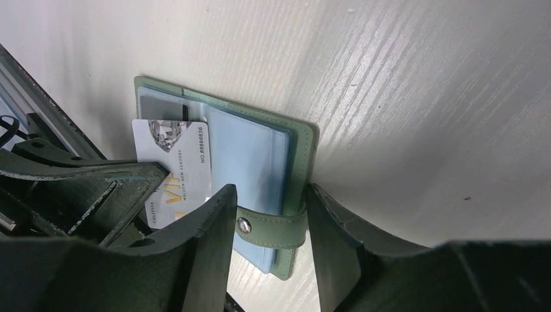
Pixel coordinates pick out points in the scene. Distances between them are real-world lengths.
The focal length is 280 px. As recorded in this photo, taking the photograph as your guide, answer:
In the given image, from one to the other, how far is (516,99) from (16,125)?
1.834 ft

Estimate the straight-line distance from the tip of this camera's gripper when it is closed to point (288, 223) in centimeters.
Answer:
2.1

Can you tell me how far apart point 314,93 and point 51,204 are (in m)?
0.20

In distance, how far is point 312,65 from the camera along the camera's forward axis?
0.14m

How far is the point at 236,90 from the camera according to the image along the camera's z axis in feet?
0.55

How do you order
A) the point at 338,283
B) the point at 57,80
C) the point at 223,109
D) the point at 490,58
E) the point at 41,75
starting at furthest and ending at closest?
the point at 41,75, the point at 57,80, the point at 223,109, the point at 490,58, the point at 338,283

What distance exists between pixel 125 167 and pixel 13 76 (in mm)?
380

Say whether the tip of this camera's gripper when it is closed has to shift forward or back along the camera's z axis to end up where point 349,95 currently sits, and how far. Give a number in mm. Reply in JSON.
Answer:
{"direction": "back", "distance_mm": 22}

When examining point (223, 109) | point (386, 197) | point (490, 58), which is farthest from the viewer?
point (223, 109)

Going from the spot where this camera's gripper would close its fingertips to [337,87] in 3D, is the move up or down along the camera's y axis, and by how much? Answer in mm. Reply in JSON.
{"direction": "up", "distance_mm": 49}

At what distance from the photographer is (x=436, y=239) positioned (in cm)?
12.1

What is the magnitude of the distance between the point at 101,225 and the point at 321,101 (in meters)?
0.18

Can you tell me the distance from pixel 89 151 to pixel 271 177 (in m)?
0.27

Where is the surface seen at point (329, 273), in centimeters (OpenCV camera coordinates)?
(1.7, 3.6, 8.6)

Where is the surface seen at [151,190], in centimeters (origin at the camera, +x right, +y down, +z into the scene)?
(-8.6, 2.3, 19.6)

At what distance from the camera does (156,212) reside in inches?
8.20

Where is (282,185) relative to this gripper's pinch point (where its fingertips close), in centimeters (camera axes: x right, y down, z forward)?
(0.6, -0.1, 0.2)

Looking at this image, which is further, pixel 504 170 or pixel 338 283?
pixel 504 170

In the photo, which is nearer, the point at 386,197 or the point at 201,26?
the point at 386,197

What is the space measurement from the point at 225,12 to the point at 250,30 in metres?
0.02

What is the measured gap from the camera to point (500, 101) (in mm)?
97

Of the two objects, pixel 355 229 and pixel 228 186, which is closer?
pixel 355 229

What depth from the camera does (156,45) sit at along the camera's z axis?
20.0cm

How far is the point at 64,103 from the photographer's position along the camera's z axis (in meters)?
0.33

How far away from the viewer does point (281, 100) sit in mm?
150

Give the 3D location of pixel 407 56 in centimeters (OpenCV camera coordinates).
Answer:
(5.3, -4.0, 11.0)

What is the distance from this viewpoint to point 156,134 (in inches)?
7.40
